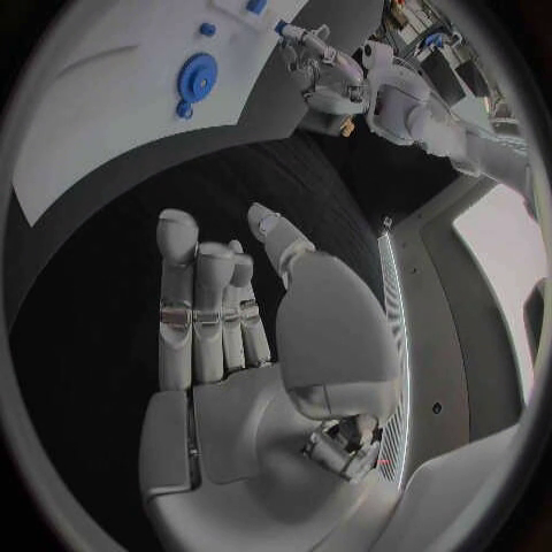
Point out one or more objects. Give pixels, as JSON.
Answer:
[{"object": "blue disc", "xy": [197, 77]}]

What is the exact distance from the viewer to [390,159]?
1.80 metres

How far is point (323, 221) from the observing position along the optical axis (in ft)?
4.46

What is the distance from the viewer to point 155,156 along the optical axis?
182 millimetres

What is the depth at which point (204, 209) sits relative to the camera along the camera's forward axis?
2.385 feet

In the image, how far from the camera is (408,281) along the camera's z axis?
161.5cm

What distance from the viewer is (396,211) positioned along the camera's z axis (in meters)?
2.18

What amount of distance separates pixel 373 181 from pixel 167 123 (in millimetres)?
2904

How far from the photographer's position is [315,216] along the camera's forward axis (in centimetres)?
129.7

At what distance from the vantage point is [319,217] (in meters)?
1.32

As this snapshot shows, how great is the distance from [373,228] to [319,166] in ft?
5.21

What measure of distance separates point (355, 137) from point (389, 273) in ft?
5.75

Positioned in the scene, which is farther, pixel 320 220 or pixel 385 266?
pixel 385 266

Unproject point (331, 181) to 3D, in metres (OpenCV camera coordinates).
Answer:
(0.797, -0.988, 1.807)

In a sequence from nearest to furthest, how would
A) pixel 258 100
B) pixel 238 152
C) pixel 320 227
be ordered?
pixel 258 100, pixel 238 152, pixel 320 227

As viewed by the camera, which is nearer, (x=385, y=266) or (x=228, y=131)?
(x=228, y=131)

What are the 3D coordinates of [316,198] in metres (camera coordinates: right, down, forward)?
(0.448, -0.601, 1.410)

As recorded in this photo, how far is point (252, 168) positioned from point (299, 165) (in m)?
0.66
